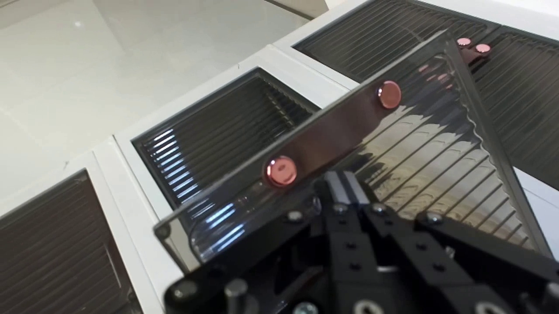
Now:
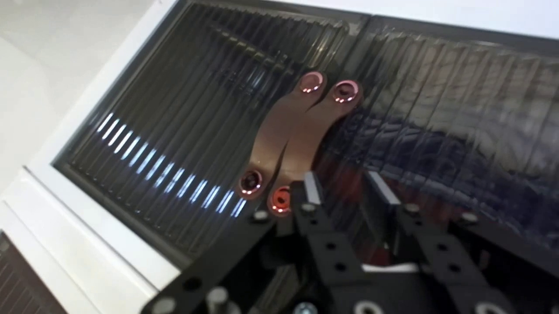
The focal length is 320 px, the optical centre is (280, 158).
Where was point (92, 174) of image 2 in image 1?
[154, 157]
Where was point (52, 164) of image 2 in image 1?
[131, 141]
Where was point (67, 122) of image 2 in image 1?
[151, 118]
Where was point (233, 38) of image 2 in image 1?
[278, 107]
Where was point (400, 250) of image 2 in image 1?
on the gripper
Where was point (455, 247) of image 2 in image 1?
on the gripper
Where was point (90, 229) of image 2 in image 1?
[141, 189]
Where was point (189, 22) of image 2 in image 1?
[254, 85]
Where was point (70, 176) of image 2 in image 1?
[140, 153]
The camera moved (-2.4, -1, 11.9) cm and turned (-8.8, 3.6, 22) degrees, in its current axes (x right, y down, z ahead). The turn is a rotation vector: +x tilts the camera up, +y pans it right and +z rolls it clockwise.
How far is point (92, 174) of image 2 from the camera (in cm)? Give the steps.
Match in image 1: (154, 157)
Lens distortion: small
With the camera's turn undone = (154, 157) rotated by (8.8, -3.6, -22) degrees = (130, 161)
Shift in x = 130 − 92 = 38 px
Pixels from centre = 130 − 280 = -150 px
Depth = (focal length × move right − pixels from centre × move ahead) ÷ shift = (320 × (-2.4) − (-150) × 11.9) ÷ 38 = (-768 − (-1785)) ÷ 38 = 1017 ÷ 38 = 26.8 cm
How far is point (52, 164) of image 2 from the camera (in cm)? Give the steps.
Match in image 1: (131, 141)
Lens distortion: small
With the camera's turn undone = (131, 141) rotated by (8.8, -3.6, -22) degrees = (100, 155)
Shift in x = 100 − 52 = 48 px
Pixels from centre = 100 − 280 = -180 px
Depth = (focal length × move right − pixels from centre × move ahead) ÷ shift = (320 × (-2.4) − (-180) × 11.9) ÷ 48 = (-768 − (-2142)) ÷ 48 = 1374 ÷ 48 = 28.6 cm
